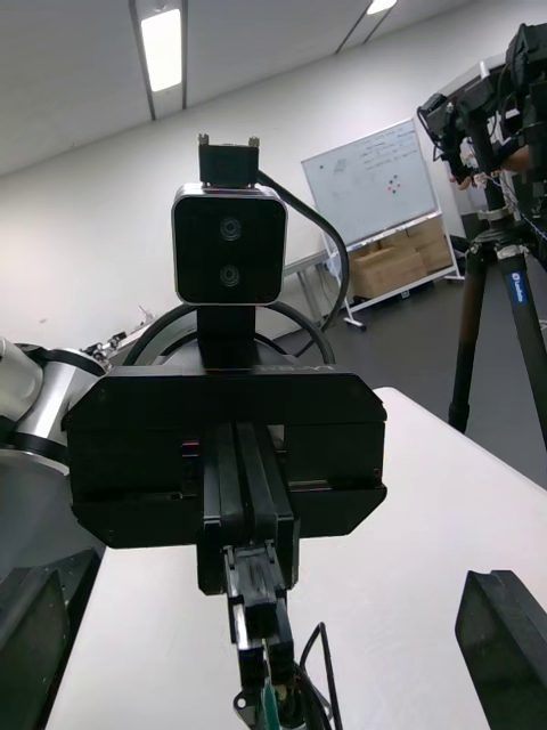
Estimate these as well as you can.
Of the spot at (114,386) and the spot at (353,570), the spot at (114,386) is higher.
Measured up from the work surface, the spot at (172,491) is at 366 mm.
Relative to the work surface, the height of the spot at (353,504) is 334 mm.
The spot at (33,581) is 391 mm above the work surface.
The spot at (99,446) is 392 mm above the work surface.
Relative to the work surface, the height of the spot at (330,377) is 383 mm.
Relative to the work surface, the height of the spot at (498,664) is 350 mm.
